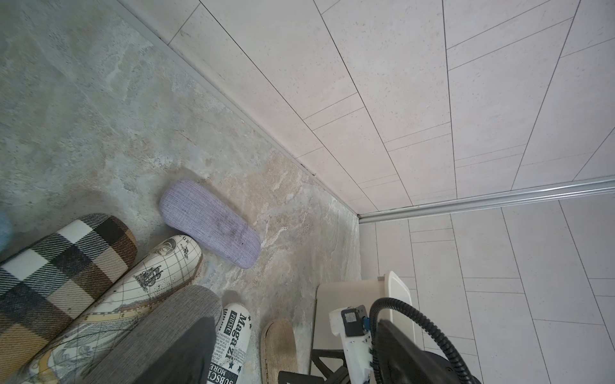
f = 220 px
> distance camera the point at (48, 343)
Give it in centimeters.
15.9 centimeters
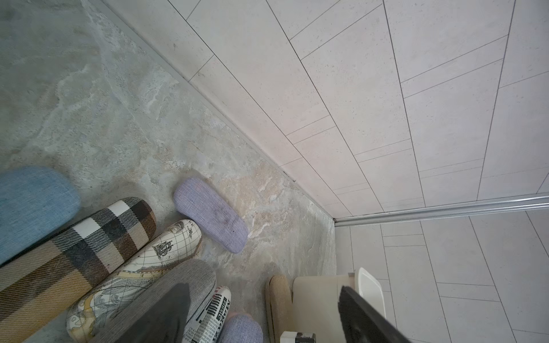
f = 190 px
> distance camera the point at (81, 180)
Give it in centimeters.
22.3 centimeters
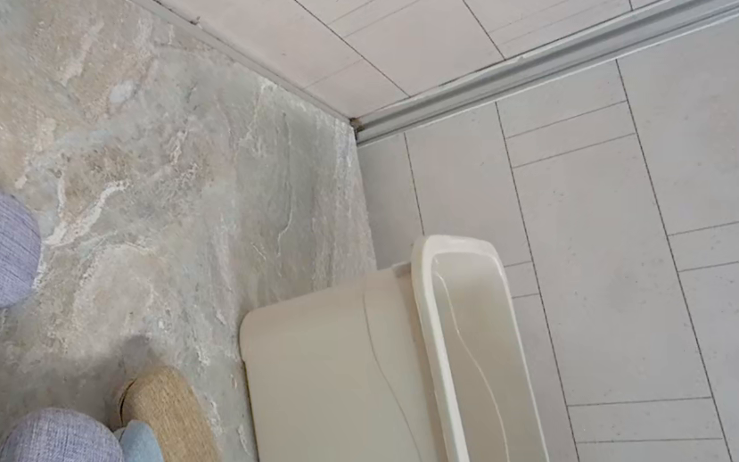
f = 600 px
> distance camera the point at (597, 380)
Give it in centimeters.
76.4 centimeters
